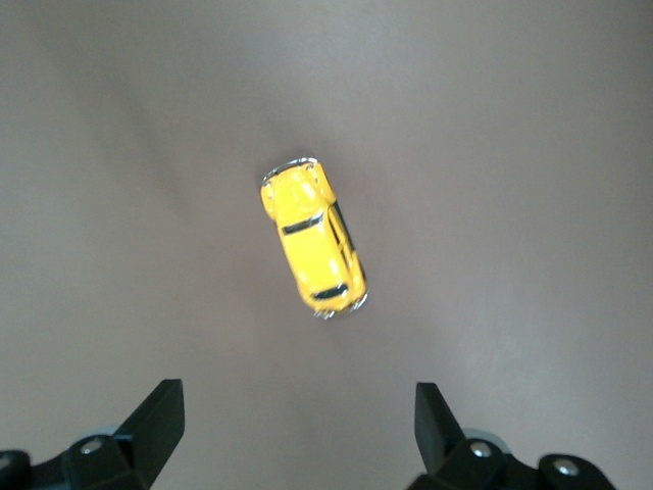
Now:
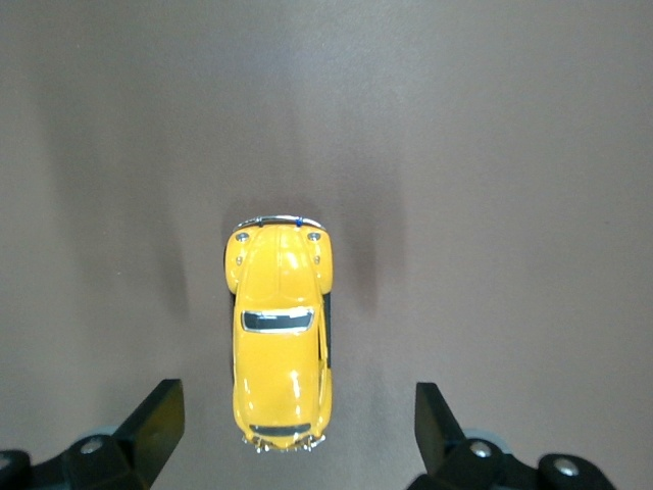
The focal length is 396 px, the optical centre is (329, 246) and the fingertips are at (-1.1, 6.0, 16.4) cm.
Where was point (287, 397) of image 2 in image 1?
[324, 268]
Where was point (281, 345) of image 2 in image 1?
[309, 237]
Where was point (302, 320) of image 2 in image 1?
[317, 219]
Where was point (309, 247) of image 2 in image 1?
[309, 175]
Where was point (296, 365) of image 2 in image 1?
[323, 246]
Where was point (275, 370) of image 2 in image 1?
[311, 253]
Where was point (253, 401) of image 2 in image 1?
[306, 277]
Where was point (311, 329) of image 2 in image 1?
[324, 221]
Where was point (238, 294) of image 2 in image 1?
[276, 220]
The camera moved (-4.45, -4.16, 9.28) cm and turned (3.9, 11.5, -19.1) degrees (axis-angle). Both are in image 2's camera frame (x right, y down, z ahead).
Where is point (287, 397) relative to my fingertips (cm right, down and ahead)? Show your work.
Same point in image 1: (324, 268)
Lens distortion: small
With the camera's turn undone = (324, 268) rotated by (-3.9, -11.5, 19.1) degrees = (233, 279)
Disparity in y = 279 - 397 = -118 px
Pixels from centre = 279 - 246 = 33 px
Depth = (focal length * move down - pixels from centre * move ahead) / disparity = (396 * (-4.16) - 33 * 9.28) / (-118) = (-1647.36 - 306.24) / (-118) = -1953.6 / (-118) = 16.6 cm
Right of the camera = (x - centre x) * depth / focal length = (287 - 329) * 16.6 / 396 = -1.8 cm
Down from the camera = (y - centre y) * depth / focal length = (397 - 246) * 16.6 / 396 = 6.3 cm
Offset = (right, down, depth) - fingertips = (-1.8, 6.3, 16.6) - (-1.1, 6.0, 16.4) = (-0.7, 0.3, 0.2) cm
Between the fingers? yes
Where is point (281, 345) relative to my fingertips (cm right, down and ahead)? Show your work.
Same point in image 1: (309, 237)
Lens distortion: small
With the camera's turn undone = (309, 237) rotated by (-3.9, -11.5, 19.1) degrees = (229, 244)
Disparity in y = 244 - 345 = -101 px
Pixels from centre = 244 - 246 = -2 px
Depth = (focal length * move down - pixels from centre * move ahead) / disparity = (396 * (-4.16) - (-2) * 9.28) / (-101) = (-1647.36 - (-18.56)) / (-101) = -1628.8 / (-101) = 16.1 cm
Right of the camera = (x - centre x) * depth / focal length = (281 - 329) * 16.1 / 396 = -2.0 cm
Down from the camera = (y - centre y) * depth / focal length = (345 - 246) * 16.1 / 396 = 4.0 cm
Offset = (right, down, depth) - fingertips = (-2.0, 4.0, 16.1) - (-1.1, 6.0, 16.4) = (-0.9, -2.0, -0.3) cm
Between the fingers? no
